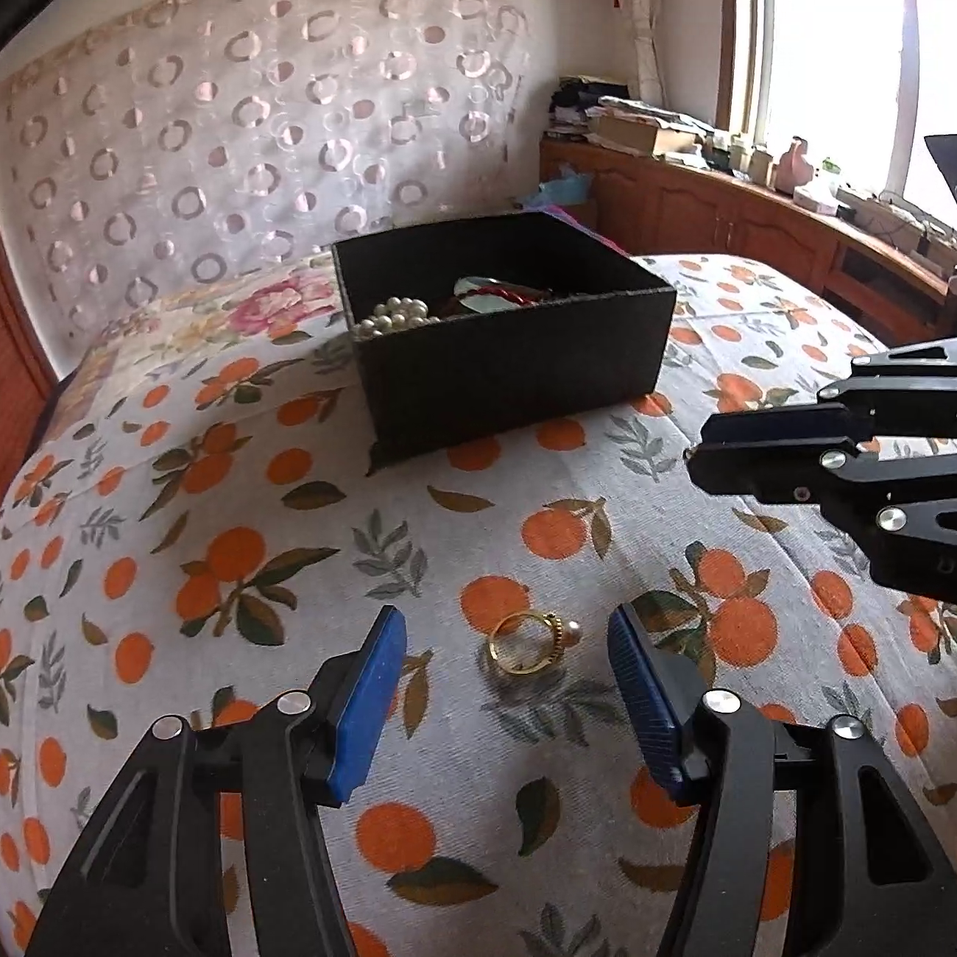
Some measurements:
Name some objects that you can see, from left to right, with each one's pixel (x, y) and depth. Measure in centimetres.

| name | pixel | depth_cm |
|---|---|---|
| white pearl bracelet | [397, 314] | 19.9 |
| gold pearl ring | [565, 634] | 13.1 |
| black box | [600, 340] | 16.8 |
| wooden cabinet | [620, 196] | 149.5 |
| wooden cabinet | [683, 220] | 130.2 |
| pink vase | [794, 170] | 97.3 |
| wooden cabinet | [804, 252] | 96.1 |

